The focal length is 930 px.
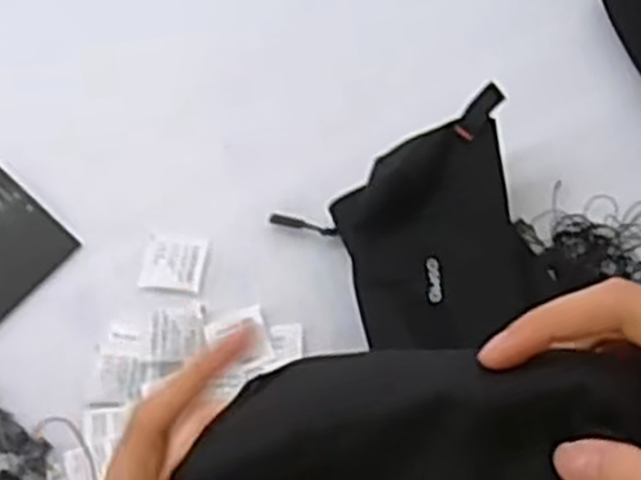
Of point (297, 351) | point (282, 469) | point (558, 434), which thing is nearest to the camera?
point (558, 434)

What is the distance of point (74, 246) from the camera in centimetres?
65.0

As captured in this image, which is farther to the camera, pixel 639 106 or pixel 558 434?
pixel 639 106

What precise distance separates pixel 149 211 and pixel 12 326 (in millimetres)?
113

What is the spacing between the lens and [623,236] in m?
0.617

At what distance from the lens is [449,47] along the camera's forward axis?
0.691 metres

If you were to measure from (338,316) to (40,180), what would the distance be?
233mm

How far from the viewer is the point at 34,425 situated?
24.21 inches

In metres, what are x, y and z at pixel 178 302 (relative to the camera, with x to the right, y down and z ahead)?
(-0.091, 0.039, 0.627)

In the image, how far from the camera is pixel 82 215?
25.87 inches

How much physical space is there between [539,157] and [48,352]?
1.153 feet

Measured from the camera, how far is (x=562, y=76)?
2.153ft

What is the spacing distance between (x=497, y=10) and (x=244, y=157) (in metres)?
0.219

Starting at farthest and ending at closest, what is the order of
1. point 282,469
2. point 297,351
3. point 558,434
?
1. point 297,351
2. point 282,469
3. point 558,434

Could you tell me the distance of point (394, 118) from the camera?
2.223 ft

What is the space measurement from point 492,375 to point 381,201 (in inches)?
11.81

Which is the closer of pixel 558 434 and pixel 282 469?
pixel 558 434

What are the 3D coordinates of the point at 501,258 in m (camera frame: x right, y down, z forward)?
(0.112, 0.011, 0.571)

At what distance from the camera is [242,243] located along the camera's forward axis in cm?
64.6

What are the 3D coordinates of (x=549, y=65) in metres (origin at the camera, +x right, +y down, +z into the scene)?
(0.167, -0.127, 0.657)

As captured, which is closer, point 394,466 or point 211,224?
point 394,466

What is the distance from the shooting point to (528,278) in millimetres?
584

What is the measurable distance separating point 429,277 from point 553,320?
0.953 feet
